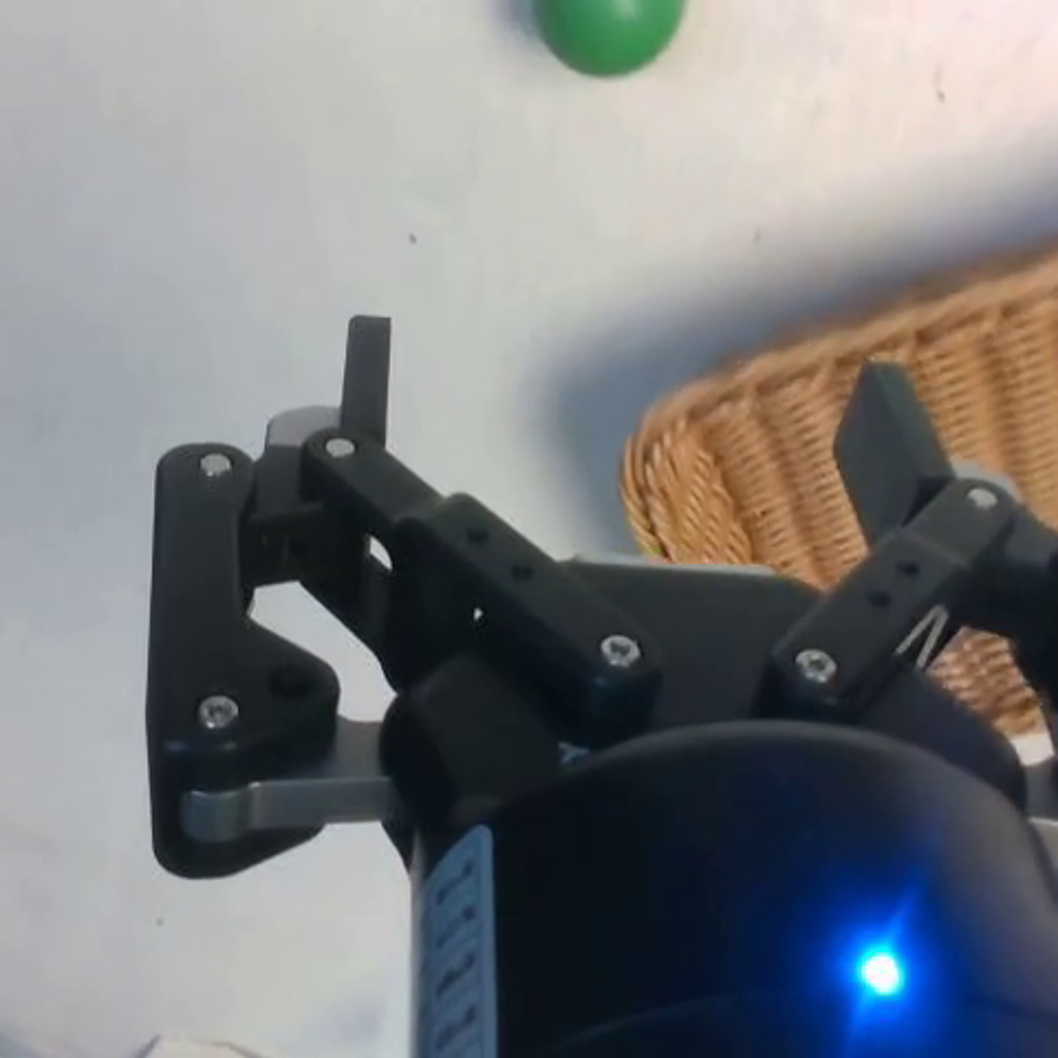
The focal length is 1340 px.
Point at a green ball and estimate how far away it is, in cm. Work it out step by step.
Location: (600, 38)
Opposite edges: (545, 38), (671, 38)
Apparent span = 671 - 545 = 126 px
Actual span ≈ 3.4 cm
Distance from the camera = focal length × actual span / apparent span = 1340 × 3.4 / 126 = 36.2 cm
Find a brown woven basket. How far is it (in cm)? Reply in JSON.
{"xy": [1032, 362], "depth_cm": 46.2}
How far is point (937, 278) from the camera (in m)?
0.443
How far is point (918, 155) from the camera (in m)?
0.427
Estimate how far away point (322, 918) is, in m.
0.694
